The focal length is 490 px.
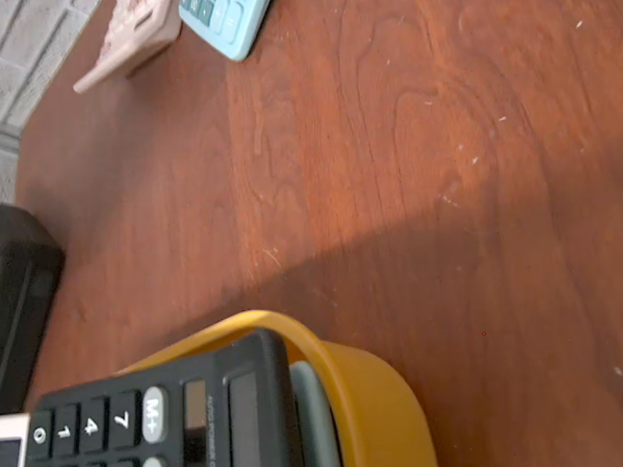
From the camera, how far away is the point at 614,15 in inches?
6.96

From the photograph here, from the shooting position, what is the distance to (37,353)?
1.680 feet

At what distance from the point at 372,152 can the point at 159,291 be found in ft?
0.648

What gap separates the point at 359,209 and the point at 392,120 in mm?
42

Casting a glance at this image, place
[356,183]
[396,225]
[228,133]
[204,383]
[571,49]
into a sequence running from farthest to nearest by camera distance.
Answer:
[228,133] > [356,183] > [396,225] > [571,49] > [204,383]

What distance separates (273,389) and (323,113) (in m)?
0.169

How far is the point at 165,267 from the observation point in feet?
1.175

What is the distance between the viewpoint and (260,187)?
29.8cm

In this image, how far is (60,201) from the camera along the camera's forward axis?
1.826 ft

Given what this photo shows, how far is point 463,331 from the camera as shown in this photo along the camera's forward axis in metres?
0.188

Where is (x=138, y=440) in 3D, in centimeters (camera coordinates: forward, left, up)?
(16.4, 5.9, -6.6)

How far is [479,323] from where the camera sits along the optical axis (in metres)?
0.184

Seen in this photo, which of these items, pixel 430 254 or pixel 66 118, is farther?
pixel 66 118

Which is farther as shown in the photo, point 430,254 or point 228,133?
point 228,133

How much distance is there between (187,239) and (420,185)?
18.7cm

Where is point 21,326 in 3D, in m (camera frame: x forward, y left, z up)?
(0.498, 0.301, -0.091)

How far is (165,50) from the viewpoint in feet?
1.427

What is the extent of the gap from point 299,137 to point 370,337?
0.390ft

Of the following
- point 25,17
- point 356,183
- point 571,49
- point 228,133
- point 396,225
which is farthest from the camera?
point 25,17

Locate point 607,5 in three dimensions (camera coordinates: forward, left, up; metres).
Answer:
(0.179, -0.103, 0.074)

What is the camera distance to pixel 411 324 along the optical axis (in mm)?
205

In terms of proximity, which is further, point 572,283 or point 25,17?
point 25,17

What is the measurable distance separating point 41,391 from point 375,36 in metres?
0.450
